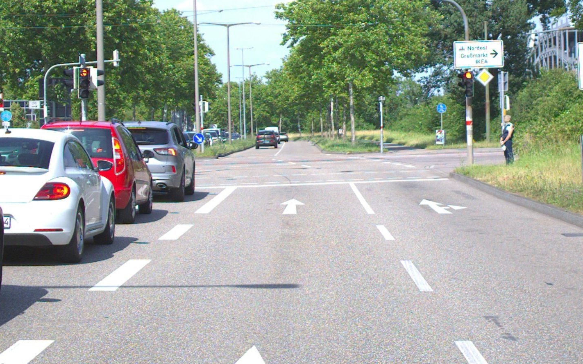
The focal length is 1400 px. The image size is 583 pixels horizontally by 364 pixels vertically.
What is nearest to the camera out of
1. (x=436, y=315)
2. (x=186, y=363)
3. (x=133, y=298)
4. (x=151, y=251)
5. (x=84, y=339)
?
(x=186, y=363)

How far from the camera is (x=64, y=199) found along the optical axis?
1529 cm

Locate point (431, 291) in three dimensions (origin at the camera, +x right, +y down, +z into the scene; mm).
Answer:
(1299, 1013, 13029)

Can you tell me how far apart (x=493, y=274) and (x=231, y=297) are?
3.37 metres

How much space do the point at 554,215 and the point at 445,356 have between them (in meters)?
15.0

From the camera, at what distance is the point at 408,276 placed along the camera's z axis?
14.3m

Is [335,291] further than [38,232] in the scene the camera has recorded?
No

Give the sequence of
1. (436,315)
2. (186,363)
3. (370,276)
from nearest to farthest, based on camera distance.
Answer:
(186,363) → (436,315) → (370,276)

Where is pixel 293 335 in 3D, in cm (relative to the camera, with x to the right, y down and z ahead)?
(2, 112, 1031)

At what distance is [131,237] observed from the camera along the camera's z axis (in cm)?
1907

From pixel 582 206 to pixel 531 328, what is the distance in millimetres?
13087

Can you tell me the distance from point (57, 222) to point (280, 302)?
365 cm

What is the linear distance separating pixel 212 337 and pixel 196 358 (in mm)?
852

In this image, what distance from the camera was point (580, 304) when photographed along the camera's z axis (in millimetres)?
12117

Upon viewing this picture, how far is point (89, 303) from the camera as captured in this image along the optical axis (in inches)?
477

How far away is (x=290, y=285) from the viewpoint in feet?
44.8

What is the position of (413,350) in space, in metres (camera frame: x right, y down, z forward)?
(0.84, 1.16, 9.68)

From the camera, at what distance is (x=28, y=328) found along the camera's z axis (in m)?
10.7

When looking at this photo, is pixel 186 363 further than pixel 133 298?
No

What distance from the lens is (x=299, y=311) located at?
38.4 feet

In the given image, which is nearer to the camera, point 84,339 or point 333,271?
point 84,339

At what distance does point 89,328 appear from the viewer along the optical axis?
10.7m

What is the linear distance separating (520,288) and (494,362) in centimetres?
424
